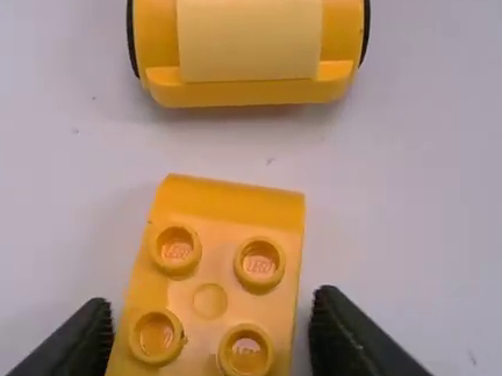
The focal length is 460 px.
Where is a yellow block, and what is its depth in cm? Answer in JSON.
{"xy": [210, 302], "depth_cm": 8.5}
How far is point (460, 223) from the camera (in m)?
0.110
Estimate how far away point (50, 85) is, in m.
0.138
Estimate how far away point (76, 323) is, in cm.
7.8
